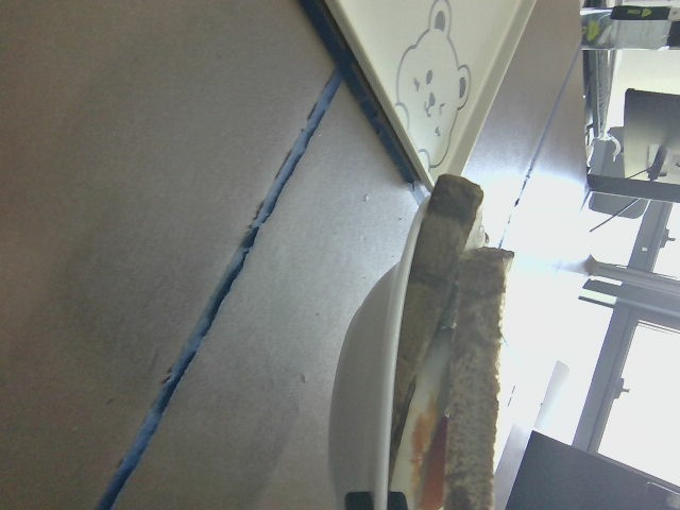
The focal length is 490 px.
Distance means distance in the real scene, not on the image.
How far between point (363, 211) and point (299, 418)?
14.3cm

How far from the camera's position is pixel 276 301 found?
0.278 metres

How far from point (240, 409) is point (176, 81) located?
0.175 meters

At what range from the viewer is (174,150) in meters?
0.201

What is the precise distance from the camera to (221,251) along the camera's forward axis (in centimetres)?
23.5

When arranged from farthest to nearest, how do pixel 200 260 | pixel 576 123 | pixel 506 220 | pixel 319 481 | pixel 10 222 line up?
pixel 576 123, pixel 506 220, pixel 319 481, pixel 200 260, pixel 10 222

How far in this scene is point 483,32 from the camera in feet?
1.342

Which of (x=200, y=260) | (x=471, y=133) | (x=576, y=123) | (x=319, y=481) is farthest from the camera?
(x=576, y=123)

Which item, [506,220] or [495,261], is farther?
[506,220]

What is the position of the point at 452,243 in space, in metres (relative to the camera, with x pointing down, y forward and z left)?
(-0.005, 0.178, -0.040)

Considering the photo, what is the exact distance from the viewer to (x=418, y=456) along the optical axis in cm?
16.4

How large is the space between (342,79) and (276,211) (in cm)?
8.5

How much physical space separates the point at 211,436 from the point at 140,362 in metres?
0.071

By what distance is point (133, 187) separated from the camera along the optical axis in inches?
7.50

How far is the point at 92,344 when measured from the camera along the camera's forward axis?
193 millimetres

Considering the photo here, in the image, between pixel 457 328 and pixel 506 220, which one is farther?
pixel 506 220

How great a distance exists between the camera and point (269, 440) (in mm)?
305

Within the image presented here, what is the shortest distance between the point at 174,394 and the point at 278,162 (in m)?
0.124

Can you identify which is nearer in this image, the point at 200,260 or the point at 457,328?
the point at 457,328

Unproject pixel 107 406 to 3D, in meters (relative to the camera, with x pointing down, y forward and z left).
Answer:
(0.062, 0.205, 0.097)

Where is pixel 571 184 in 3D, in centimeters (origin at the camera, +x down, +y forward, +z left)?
(-12.6, 84.3, -39.3)

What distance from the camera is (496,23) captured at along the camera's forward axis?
1.400ft

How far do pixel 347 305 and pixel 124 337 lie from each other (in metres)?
0.168
